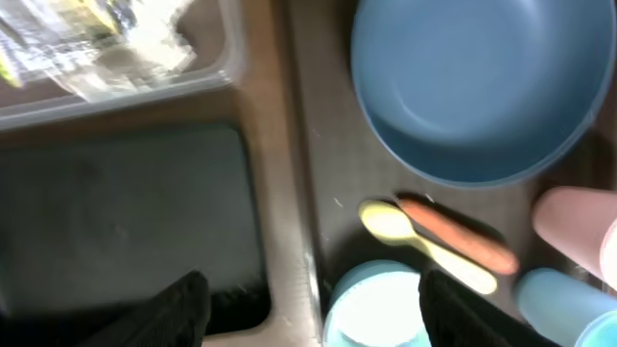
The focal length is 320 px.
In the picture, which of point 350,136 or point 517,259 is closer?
point 350,136

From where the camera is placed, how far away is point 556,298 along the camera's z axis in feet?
0.918

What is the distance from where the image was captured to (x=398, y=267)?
0.999 feet

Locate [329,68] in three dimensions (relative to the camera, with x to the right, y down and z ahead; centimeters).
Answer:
(1.8, -9.1, 27.5)

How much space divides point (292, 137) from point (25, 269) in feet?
0.911

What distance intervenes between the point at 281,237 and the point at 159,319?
238 millimetres

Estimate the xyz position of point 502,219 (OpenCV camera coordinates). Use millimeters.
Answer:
(191, 45, 310)

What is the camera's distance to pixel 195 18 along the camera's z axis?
26.2 centimetres

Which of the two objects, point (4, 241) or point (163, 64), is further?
point (4, 241)

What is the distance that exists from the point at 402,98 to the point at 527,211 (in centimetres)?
17.2

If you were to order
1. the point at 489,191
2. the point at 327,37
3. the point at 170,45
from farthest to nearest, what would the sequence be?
the point at 489,191, the point at 327,37, the point at 170,45

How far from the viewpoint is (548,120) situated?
0.265 m

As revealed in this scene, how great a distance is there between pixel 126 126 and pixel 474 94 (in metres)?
0.309

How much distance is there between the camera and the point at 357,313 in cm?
31.9

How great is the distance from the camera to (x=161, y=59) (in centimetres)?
25.0

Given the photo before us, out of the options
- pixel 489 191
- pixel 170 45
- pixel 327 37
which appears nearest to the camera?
pixel 170 45

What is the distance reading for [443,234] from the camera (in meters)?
0.291

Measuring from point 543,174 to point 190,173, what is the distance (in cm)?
33.4

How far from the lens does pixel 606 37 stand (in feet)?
0.781

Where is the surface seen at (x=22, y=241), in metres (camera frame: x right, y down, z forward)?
(-0.261, 0.063, 0.290)

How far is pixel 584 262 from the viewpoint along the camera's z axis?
250 mm

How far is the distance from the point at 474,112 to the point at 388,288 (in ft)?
0.611

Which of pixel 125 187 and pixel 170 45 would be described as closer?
pixel 170 45
